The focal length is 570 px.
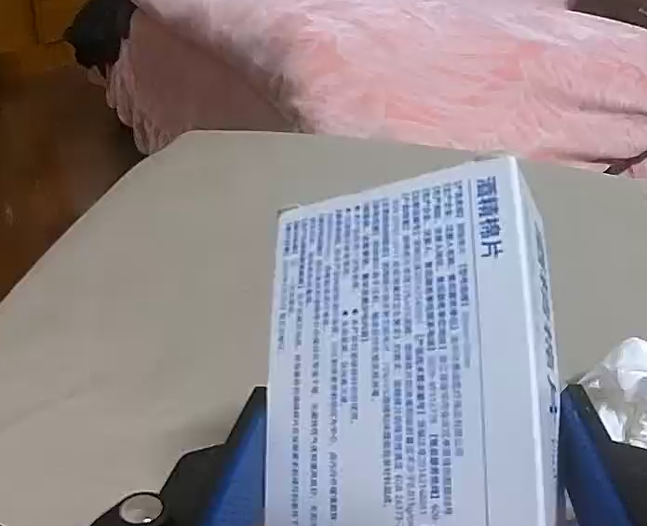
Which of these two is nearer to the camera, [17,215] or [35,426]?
[35,426]

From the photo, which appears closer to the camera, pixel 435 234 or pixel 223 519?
pixel 223 519

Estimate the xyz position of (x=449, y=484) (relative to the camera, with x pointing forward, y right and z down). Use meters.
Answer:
(0.087, 0.020, 0.037)

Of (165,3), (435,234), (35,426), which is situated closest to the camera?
(435,234)

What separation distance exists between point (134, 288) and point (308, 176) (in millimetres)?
160

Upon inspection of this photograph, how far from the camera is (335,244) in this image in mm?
117

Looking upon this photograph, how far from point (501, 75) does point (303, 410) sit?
612 millimetres

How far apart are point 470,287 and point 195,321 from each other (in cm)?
21.4

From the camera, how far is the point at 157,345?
10.88 inches

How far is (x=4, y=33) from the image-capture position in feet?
8.229

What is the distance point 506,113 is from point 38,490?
579mm

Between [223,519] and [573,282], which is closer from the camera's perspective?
[223,519]

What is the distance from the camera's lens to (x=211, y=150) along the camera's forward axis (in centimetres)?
46.1

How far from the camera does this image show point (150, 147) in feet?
4.261

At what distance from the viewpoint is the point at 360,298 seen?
109 millimetres

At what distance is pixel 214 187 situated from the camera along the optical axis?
408mm

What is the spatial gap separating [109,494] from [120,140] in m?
1.756

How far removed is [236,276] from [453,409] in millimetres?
241

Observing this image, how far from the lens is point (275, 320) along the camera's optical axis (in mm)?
118

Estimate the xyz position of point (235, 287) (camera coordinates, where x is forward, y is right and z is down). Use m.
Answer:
(0.313, -0.049, 0.013)

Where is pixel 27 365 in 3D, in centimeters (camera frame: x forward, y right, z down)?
(26.4, -15.5, 5.2)

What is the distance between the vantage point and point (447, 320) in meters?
0.098

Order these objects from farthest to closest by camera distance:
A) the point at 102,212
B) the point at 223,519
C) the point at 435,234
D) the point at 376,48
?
the point at 376,48, the point at 102,212, the point at 435,234, the point at 223,519
